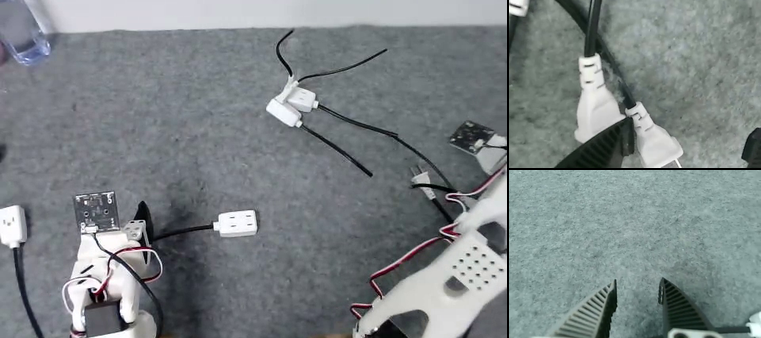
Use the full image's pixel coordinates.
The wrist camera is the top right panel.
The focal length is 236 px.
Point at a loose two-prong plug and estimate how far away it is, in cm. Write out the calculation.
Pixel: (656, 147)
Opposite edges: (634, 107), (666, 164)
Size in the image = √((666 - 634)² + (164 - 107)²) = 65 px
Real size ≈ 3.8 cm
Distance = focal length · real size / size in the image = 236 · 3.8 / 65 = 13.8 cm
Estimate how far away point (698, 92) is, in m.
0.14
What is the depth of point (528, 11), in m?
0.10
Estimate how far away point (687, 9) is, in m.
0.12
